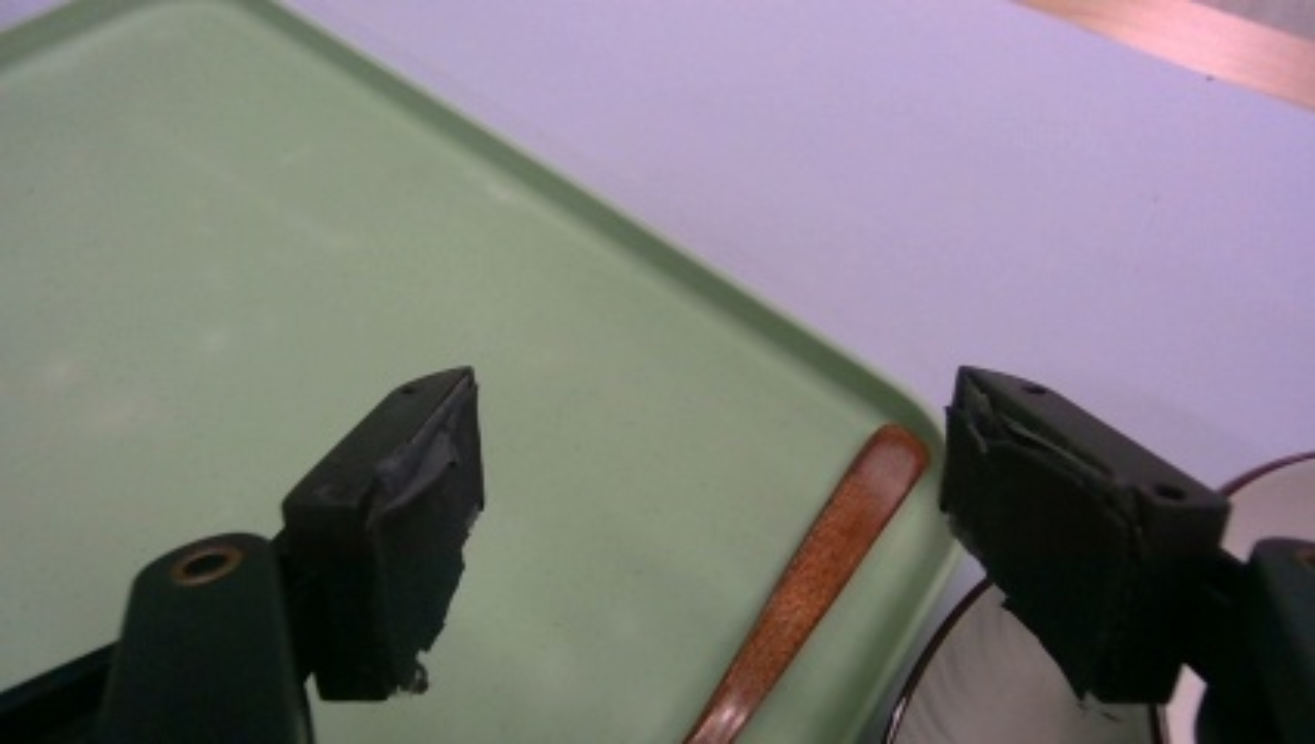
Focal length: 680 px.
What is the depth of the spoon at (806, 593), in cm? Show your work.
Physical size ≈ 1.3 cm
Edge pixels: (782, 577), (828, 608)
Size in the image = √((828 - 782)² + (608 - 577)²) = 55 px
Distance = focal length × physical size / size in the image = 680 × 1.3 / 55 = 16.1 cm
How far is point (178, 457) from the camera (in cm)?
18.4
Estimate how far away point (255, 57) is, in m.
0.27
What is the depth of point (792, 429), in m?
0.19
